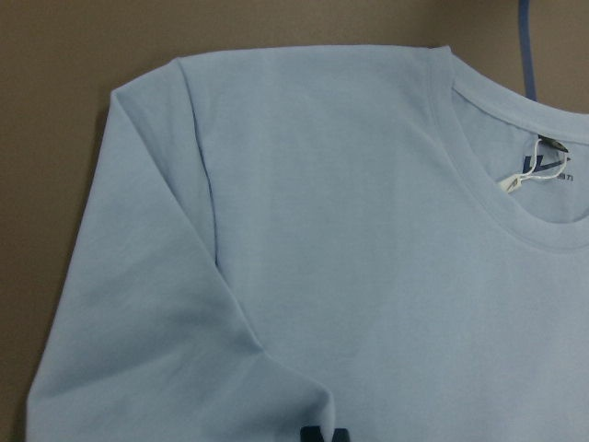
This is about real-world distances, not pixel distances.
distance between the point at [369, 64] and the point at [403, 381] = 6.5 in
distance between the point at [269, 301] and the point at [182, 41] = 4.9 in
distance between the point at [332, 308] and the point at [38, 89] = 6.1 in
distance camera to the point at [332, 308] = 7.8 in
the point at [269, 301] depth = 7.4 in
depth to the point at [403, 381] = 8.0 in
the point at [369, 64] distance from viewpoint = 9.2 in
